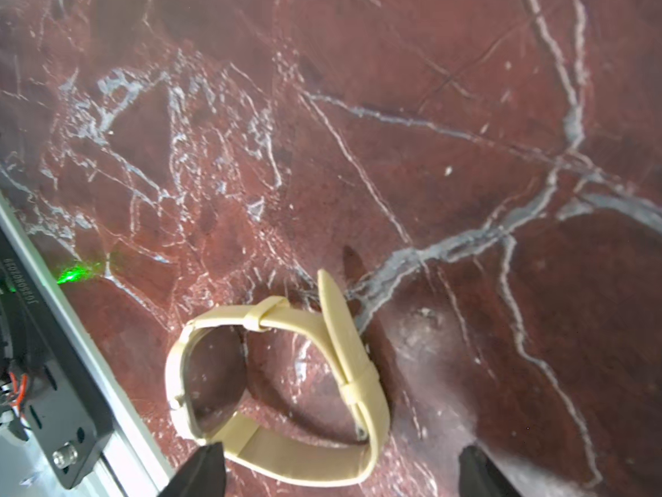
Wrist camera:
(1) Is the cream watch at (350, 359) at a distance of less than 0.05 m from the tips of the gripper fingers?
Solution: Yes
